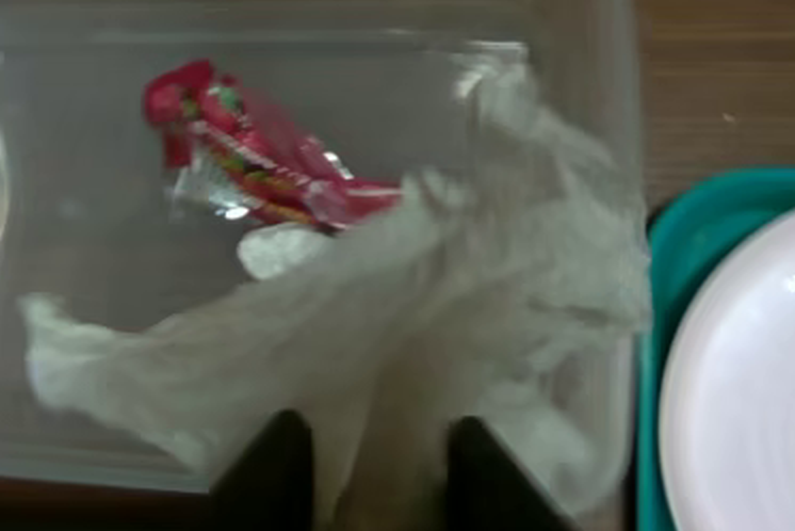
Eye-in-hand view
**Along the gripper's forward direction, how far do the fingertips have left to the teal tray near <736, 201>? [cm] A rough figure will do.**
Something like 17 centimeters.

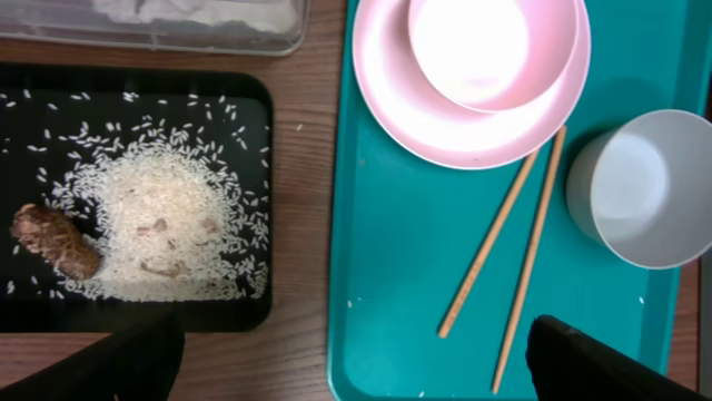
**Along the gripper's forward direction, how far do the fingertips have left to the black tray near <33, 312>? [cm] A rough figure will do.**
Something like 14 centimeters.

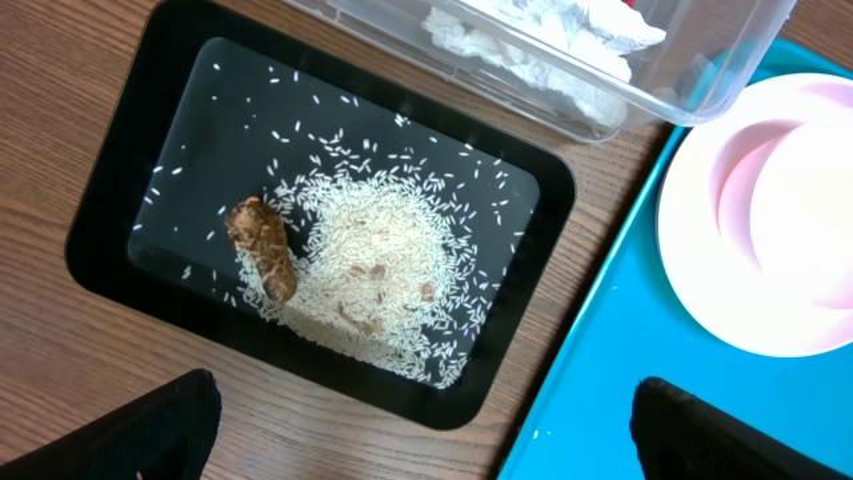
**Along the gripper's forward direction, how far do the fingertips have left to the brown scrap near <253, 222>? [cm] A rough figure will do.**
Something like 18 centimeters.

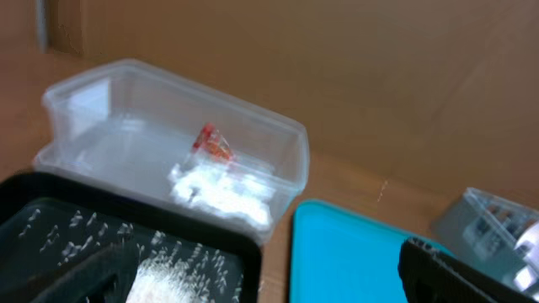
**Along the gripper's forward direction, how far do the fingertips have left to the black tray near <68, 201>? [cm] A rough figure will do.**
Something like 18 centimeters.

